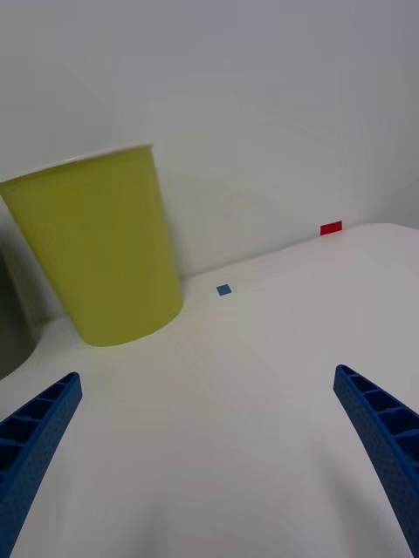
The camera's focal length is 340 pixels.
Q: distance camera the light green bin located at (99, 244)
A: about 39.6 cm
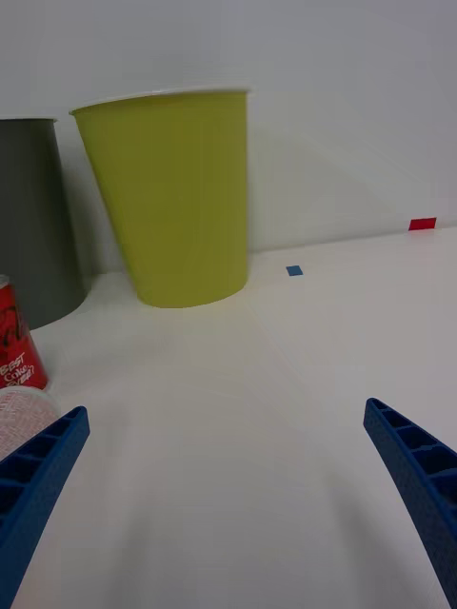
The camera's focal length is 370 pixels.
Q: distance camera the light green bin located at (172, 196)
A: about 39.2 cm
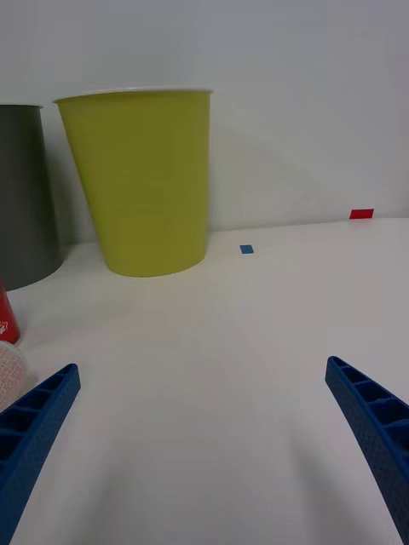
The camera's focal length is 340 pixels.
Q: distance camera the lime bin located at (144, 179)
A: about 40.2 cm
